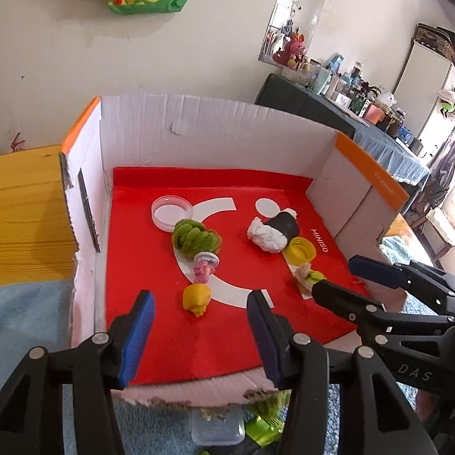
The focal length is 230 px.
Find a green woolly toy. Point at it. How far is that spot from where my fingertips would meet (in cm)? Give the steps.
Where the fingertips would meet: pixel (200, 297), depth ≈ 13.1 cm
Green woolly toy: pixel (190, 236), depth ≈ 18.7 cm
Ahead = object depth - fingertip depth = 18.7 - 13.1 = 5.6 cm
Right of the fingertips ≈ -0.8 cm
Down from the fingertips ≈ -3.5 cm
Total distance = sqrt(ahead^2 + right^2 + down^2) = sqrt(5.6^2 + (-0.8)^2 + (-3.5)^2) = 6.7 cm
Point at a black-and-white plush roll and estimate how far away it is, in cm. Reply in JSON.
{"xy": [273, 235], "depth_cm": 21.2}
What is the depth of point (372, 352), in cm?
6.1
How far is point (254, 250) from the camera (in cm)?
22.1
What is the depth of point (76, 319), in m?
0.110
